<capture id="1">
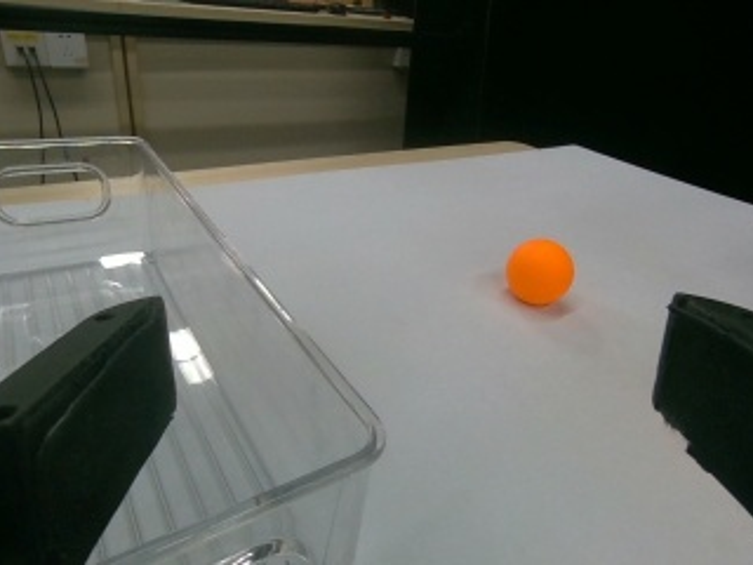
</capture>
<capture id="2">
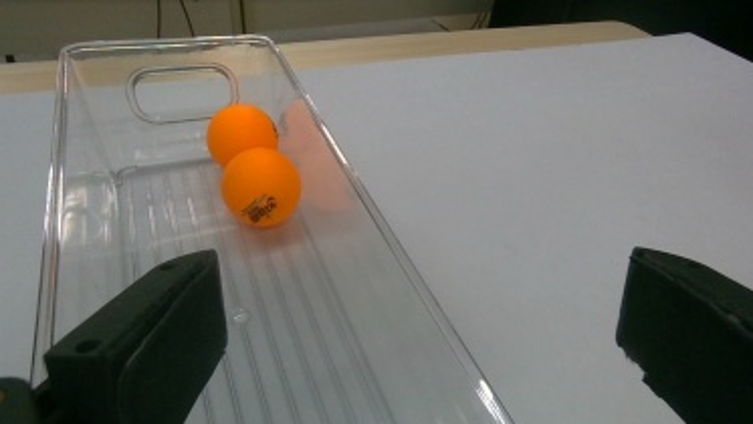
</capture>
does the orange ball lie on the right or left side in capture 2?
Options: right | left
left
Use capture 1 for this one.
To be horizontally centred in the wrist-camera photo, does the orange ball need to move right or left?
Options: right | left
left
